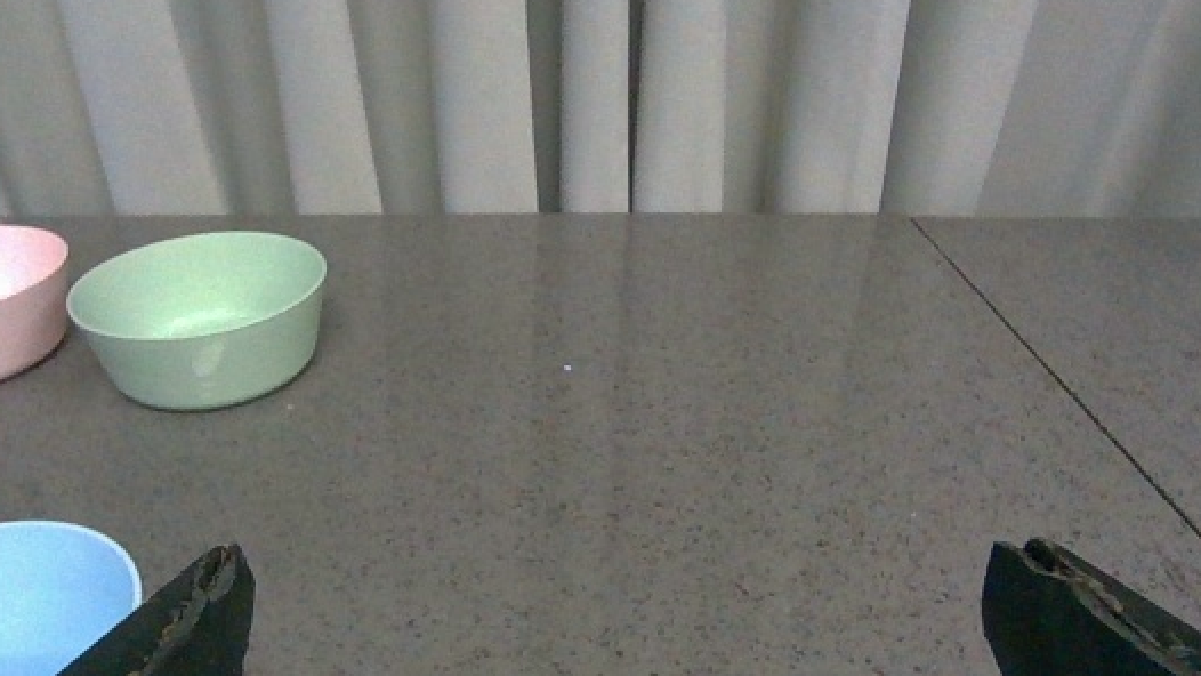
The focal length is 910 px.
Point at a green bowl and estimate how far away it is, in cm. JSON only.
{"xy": [222, 350], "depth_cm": 38.9}
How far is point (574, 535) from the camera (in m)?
0.34
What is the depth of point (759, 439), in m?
0.39
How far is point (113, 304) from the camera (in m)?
0.45
